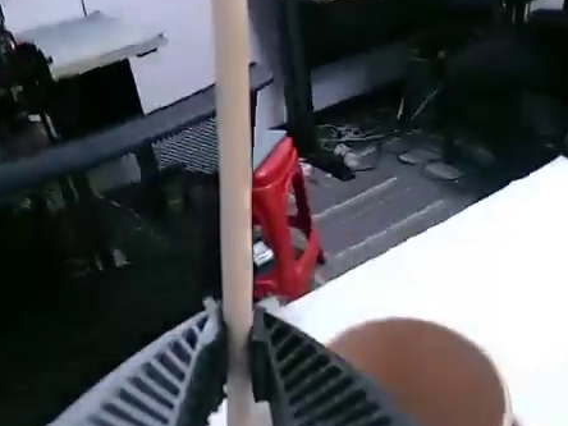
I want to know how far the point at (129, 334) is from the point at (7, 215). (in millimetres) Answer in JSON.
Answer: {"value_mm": 254}
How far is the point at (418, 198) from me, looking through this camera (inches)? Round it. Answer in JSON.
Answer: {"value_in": 77}
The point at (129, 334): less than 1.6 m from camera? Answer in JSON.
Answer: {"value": true}
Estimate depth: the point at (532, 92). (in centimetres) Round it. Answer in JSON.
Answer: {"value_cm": 187}
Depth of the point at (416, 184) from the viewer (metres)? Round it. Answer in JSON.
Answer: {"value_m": 2.03}
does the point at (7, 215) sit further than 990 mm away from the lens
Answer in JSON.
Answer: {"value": false}
